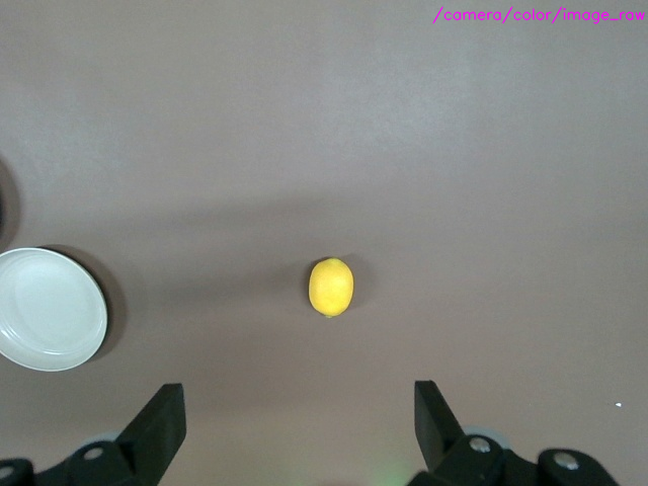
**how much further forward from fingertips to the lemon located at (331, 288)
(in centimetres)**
37.3 cm

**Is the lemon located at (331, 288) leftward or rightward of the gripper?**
right

